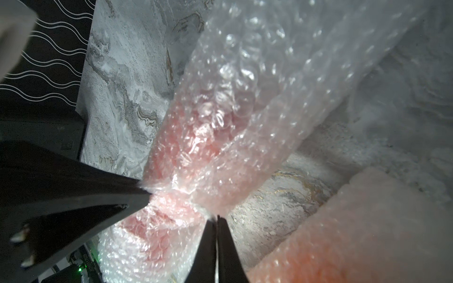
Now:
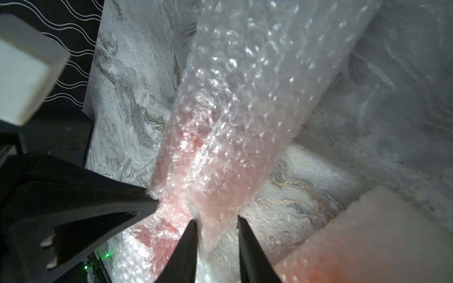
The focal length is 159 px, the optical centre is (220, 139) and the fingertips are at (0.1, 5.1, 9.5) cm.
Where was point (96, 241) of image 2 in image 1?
[80, 236]
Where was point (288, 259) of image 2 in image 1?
[282, 246]
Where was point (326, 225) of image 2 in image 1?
[318, 209]
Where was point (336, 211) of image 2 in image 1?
[328, 197]
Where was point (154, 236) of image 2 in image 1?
[149, 228]
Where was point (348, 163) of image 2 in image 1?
[339, 149]
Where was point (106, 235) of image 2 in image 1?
[91, 231]
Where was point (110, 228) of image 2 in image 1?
[97, 222]
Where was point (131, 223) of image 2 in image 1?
[121, 217]
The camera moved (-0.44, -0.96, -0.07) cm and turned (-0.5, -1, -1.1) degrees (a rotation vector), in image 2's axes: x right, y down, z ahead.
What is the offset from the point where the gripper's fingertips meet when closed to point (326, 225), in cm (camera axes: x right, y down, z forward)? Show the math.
In image 1: (318, 209)
Lens distortion: small, but non-square pixels can throw off triangulation
Depth ≈ 13.5 cm
Right of the camera ≈ 9.1 cm
Down from the camera ≈ 6.8 cm
From the fingertips = (right, down, depth) - fingertips = (9.1, 6.8, 13.5) - (0.1, 5.1, 9.5) = (9.0, 1.7, 4.0) cm
Between the fingers? no
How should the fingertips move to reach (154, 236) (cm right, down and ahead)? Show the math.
In image 1: (149, 228)
Lens distortion: small, but non-square pixels can throw off triangulation
Depth ≈ 14.8 cm
Right of the camera ≈ -6.1 cm
Down from the camera ≈ 8.5 cm
From the fingertips = (right, down, depth) - fingertips = (-6.1, 8.5, 14.8) - (0.1, 5.1, 9.5) = (-6.2, 3.4, 5.3) cm
Between the fingers? no
